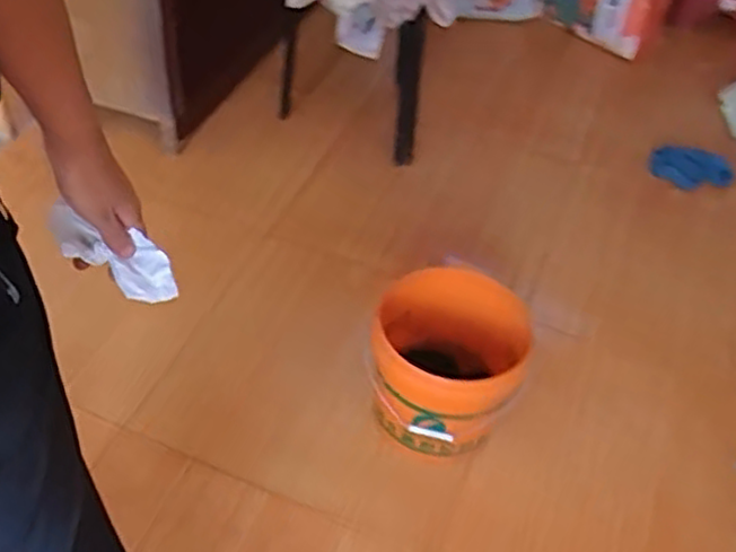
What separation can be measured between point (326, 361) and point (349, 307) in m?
0.134

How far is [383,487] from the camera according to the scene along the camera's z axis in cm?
140.3

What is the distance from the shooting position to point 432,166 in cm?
201.1

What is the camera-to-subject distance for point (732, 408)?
150.1 centimetres

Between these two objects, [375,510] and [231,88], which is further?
[231,88]

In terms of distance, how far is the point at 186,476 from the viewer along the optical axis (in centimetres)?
132.5

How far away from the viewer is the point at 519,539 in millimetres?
1321

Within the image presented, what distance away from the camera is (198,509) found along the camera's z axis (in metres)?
1.294

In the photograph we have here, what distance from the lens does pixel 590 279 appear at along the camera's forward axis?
1720 millimetres

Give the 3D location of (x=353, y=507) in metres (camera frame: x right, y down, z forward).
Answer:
(-0.026, 0.411, 1.378)

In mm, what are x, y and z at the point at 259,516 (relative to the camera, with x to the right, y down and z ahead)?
(-183, 405, 1286)

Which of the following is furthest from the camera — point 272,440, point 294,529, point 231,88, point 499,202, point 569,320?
point 231,88

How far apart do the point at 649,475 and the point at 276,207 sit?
96.4 centimetres

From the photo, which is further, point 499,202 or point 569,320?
point 499,202

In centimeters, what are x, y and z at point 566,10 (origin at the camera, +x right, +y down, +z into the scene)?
(57.7, -78.4, 241.1)

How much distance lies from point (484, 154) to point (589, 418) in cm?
82.8

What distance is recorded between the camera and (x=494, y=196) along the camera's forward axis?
191.6cm

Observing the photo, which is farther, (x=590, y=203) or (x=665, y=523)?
(x=590, y=203)

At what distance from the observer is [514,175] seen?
1995 mm

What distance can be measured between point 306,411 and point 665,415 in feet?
2.171

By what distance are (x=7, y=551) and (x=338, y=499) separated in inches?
31.75

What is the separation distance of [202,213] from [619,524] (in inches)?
42.58

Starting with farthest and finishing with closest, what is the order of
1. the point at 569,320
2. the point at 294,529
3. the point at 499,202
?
the point at 499,202, the point at 569,320, the point at 294,529
